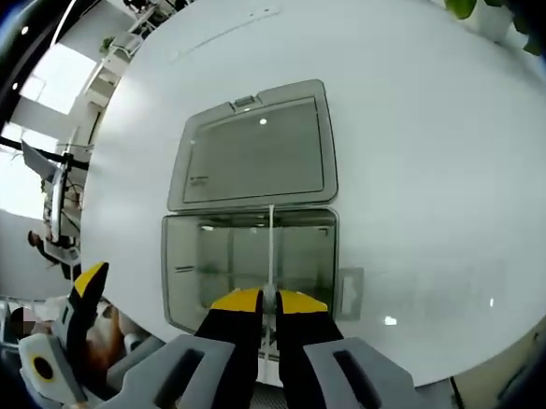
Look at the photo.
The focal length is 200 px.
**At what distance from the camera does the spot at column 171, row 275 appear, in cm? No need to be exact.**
17

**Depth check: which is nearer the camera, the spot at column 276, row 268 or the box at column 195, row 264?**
spot at column 276, row 268

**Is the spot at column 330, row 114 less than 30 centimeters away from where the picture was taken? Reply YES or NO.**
YES

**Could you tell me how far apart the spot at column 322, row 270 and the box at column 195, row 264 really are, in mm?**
139

